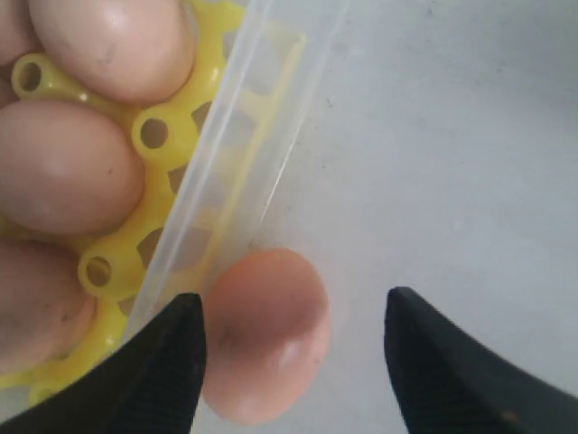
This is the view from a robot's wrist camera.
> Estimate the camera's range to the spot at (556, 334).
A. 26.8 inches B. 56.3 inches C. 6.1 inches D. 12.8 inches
C.
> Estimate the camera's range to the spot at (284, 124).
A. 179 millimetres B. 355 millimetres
A.
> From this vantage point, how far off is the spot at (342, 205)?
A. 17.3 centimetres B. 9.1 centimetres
A.
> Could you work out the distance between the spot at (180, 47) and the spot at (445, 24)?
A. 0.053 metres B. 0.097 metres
B.
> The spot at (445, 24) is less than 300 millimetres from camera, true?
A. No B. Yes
B.
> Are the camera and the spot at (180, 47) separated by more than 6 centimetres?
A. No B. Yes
B.
